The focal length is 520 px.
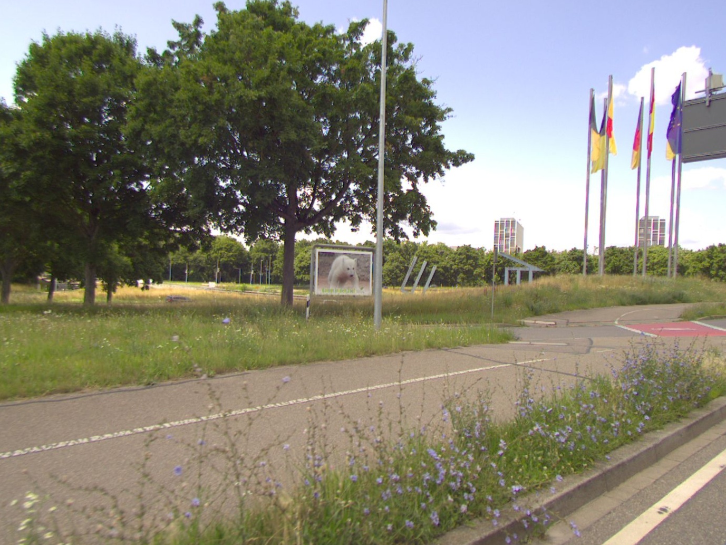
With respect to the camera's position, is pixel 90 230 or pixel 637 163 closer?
pixel 90 230

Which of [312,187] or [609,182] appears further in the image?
[609,182]

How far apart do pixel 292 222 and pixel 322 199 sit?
3.65m

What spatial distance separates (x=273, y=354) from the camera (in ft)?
23.8

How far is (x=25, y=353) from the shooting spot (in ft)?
23.2

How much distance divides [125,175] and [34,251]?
17.0 m

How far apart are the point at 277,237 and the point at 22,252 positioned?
20536 millimetres

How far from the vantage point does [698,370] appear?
6.01 meters

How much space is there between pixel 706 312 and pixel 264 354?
79.2ft

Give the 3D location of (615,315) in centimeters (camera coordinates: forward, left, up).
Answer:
(2441, -1136, -187)

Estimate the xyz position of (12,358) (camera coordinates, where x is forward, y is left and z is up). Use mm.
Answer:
(6436, 4496, -1060)

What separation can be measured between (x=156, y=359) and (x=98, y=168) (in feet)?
64.8

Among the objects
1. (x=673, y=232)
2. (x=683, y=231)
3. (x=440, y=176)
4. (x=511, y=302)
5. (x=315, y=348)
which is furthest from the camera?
(x=673, y=232)

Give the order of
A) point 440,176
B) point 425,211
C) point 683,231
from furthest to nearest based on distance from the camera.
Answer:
1. point 683,231
2. point 425,211
3. point 440,176

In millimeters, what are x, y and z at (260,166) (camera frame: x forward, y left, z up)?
(17605, 3505, 3466)

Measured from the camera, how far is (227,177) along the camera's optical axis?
2195 cm

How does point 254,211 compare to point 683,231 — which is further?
point 683,231

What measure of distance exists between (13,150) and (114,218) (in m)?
5.38

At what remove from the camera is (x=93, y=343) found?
7832 millimetres

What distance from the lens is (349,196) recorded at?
23.5 meters

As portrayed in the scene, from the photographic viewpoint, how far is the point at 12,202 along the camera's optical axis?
82.3ft

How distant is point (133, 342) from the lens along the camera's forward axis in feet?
27.5

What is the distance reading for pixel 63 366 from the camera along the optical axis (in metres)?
6.02
